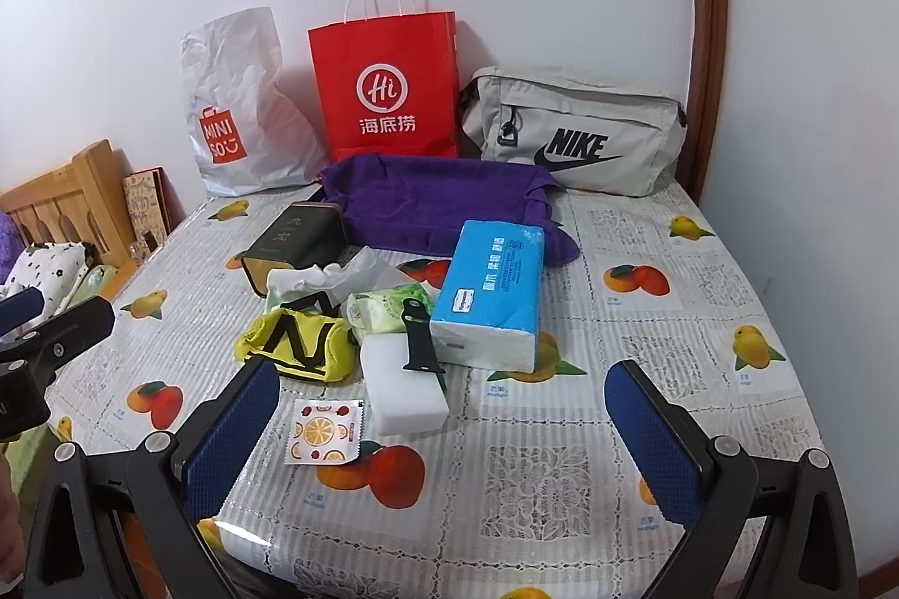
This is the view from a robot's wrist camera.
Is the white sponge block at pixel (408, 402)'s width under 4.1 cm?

Nope.

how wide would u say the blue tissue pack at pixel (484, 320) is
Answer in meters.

0.085

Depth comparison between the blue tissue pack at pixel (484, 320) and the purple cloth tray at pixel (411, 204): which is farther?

purple cloth tray

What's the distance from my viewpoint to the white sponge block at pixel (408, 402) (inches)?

10.5

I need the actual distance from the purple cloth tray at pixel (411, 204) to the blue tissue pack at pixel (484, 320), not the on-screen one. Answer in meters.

0.307

